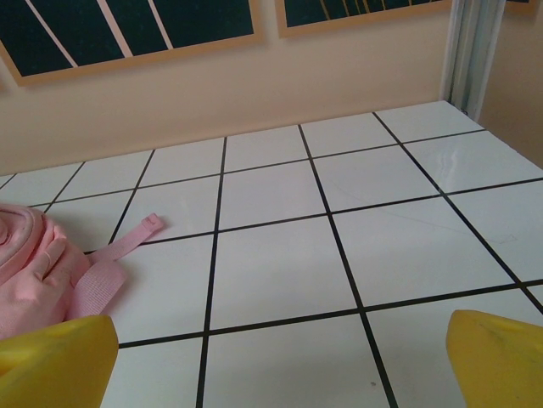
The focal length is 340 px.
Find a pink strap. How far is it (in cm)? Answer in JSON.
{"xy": [112, 252], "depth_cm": 29.1}
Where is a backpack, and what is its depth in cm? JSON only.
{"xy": [53, 284], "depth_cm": 20.8}
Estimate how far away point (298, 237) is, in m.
0.273
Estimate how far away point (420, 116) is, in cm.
41.5
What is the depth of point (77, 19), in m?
0.400
